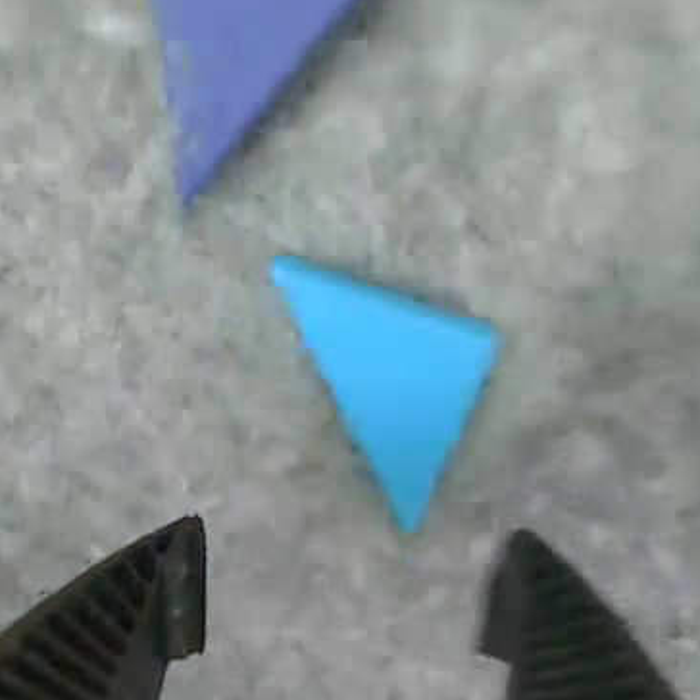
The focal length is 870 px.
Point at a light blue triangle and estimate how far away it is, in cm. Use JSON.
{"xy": [397, 381], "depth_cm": 12.9}
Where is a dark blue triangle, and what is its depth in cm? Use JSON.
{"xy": [245, 27], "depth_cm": 11.3}
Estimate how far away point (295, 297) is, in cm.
12.4
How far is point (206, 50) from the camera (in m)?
0.114
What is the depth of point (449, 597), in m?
0.158
